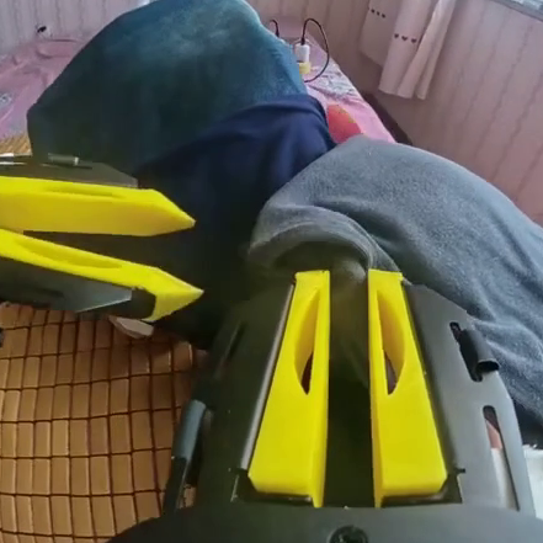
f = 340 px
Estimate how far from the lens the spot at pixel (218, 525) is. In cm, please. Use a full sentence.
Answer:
The distance from the camera to the spot at pixel (218, 525) is 4.9 cm.
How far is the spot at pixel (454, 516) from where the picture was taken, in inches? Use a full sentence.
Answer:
The spot at pixel (454, 516) appears at a camera distance of 1.6 in.
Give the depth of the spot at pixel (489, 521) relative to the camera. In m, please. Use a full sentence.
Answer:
The spot at pixel (489, 521) appears at a camera distance of 0.039 m.
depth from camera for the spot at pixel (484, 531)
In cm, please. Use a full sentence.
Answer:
Measured from the camera, the spot at pixel (484, 531) is 3.8 cm away.
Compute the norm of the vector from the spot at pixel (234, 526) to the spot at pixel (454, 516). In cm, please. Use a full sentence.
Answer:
The spot at pixel (234, 526) and the spot at pixel (454, 516) are 3.6 cm apart.
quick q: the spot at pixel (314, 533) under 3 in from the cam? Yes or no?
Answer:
yes
